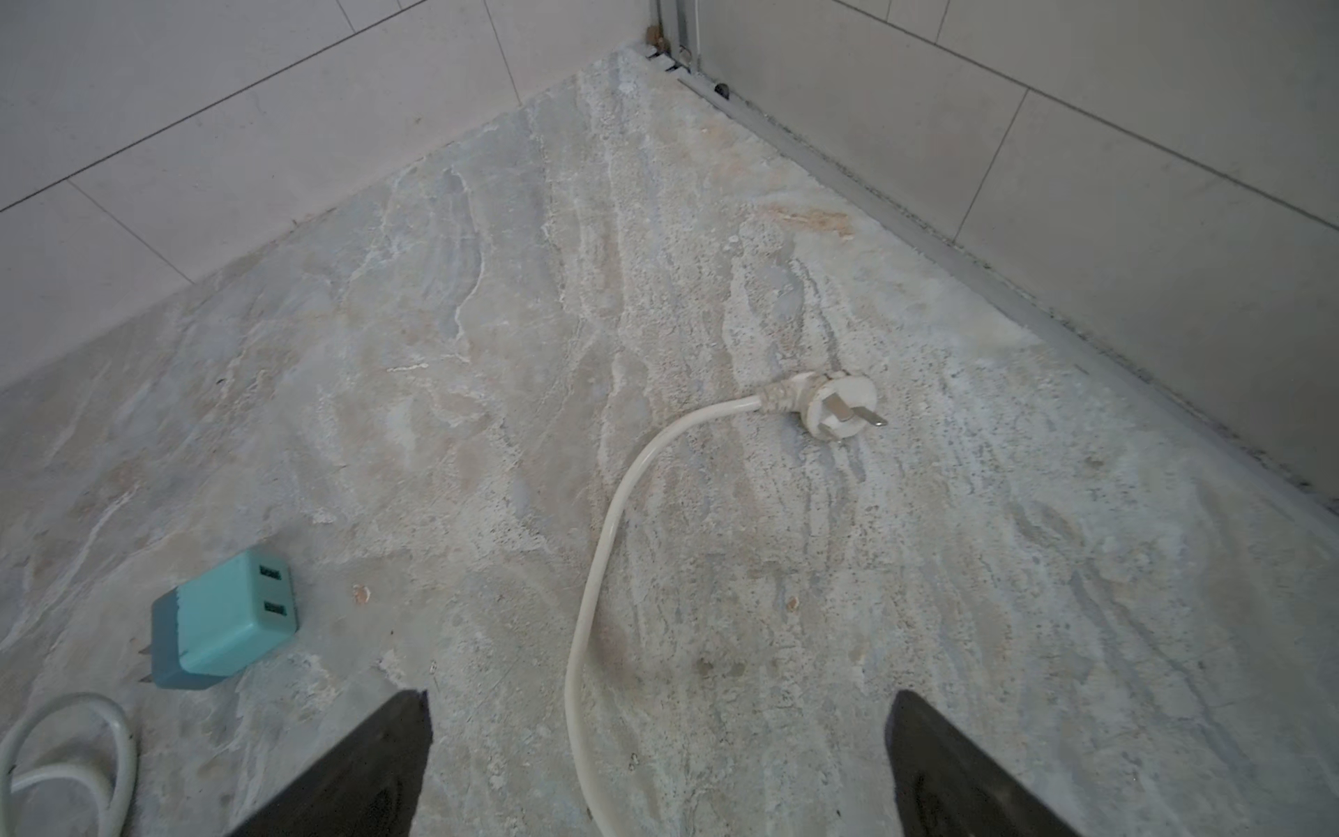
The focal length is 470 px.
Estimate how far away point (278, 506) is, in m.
0.258
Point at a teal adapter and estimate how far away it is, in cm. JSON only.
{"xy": [225, 617], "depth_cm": 20.5}
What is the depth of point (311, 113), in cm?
35.7
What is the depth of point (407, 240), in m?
0.342
